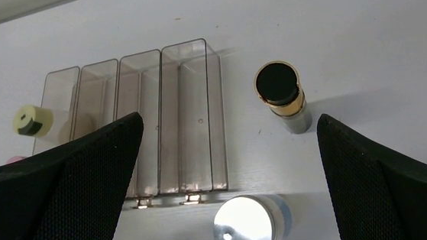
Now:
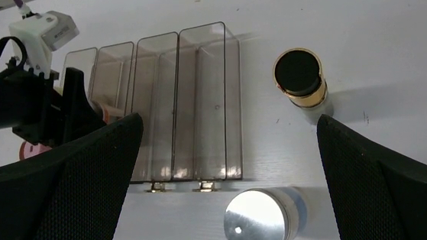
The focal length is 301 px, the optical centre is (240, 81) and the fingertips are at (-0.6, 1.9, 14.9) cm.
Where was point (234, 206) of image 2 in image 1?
[223, 214]
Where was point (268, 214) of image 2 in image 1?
[255, 219]
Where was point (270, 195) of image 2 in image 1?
[257, 200]
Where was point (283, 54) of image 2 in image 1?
[263, 67]
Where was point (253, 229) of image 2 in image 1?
[241, 234]
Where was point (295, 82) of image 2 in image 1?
[275, 92]
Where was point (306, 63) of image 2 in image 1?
[285, 74]
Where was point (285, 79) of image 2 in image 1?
[266, 89]
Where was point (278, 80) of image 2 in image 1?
[259, 91]
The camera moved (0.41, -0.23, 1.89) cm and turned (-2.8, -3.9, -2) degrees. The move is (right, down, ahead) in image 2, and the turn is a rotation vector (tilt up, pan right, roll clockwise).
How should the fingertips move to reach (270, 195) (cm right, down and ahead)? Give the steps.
Match in image 1: (257, 200)
Lens distortion: small
Corrected for the turn = (257, 200) rotated by (2.8, 3.9, 2) degrees = (273, 185)
Disparity in y = 185 - 195 = -10 px
Pixels from centre = 185 - 81 = 104 px
Depth = (focal length * move down - pixels from centre * move ahead) / disparity = (301 * (-0.23) - 104 * 1.89) / (-10) = (-69.23 - 196.56) / (-10) = -265.79 / (-10) = 26.6 cm
Right of the camera = (x - centre x) * depth / focal length = (270 - 240) * 26.6 / 301 = 2.7 cm
Down from the camera = (y - centre y) * depth / focal length = (195 - 81) * 26.6 / 301 = 10.1 cm
Offset = (right, down, depth) - fingertips = (2.7, 10.1, 26.6) - (-0.6, 1.9, 14.9) = (3.3, 8.2, 11.7) cm
Is that point where the fingertips would close? no
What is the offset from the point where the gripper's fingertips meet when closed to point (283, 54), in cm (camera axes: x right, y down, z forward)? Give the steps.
Match in image 1: (263, 67)
Lens distortion: small
Corrected for the turn = (263, 67) rotated by (2.8, 3.9, 2) degrees = (285, 53)
Disparity in x = 285 - 283 = 2 px, too small to triangulate
Depth by eye: about 27.2 cm
Right of the camera = (x - centre x) * depth / focal length = (283 - 240) * 27.2 / 301 = 3.9 cm
Down from the camera = (y - centre y) * depth / focal length = (54 - 81) * 27.2 / 301 = -2.4 cm
Offset = (right, down, depth) - fingertips = (3.9, -2.4, 27.2) - (-0.6, 1.9, 14.9) = (4.5, -4.3, 12.3) cm
Is that point where the fingertips would close? no
